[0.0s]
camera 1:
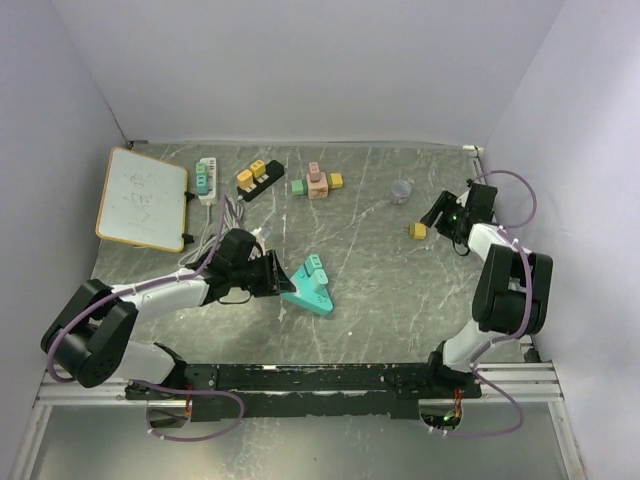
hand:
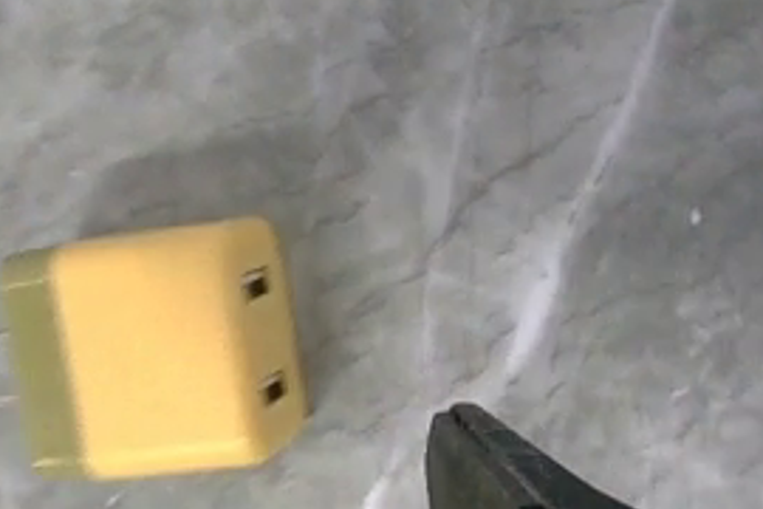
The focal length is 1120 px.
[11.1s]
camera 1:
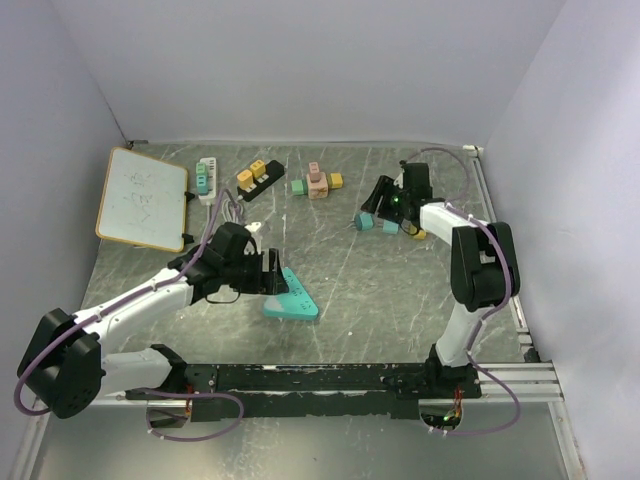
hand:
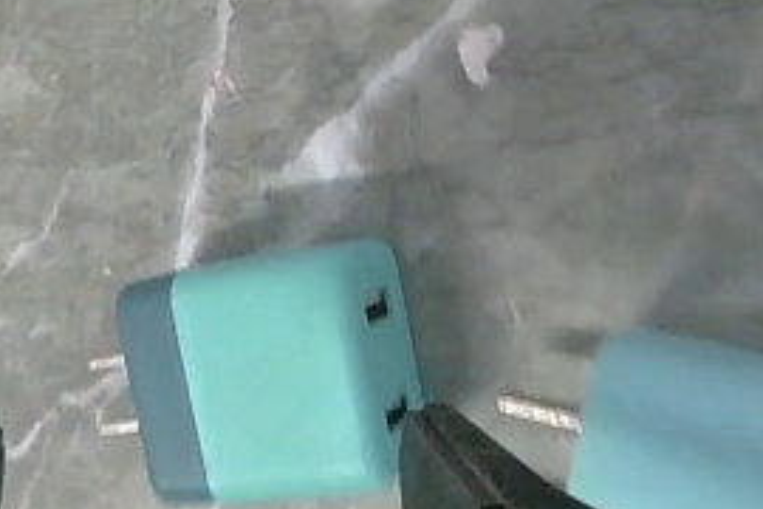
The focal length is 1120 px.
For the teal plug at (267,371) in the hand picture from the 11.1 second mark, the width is 0.049 metres.
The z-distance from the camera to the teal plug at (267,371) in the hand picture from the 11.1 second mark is 0.182 metres.
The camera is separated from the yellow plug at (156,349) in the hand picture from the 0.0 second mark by 0.181 metres.
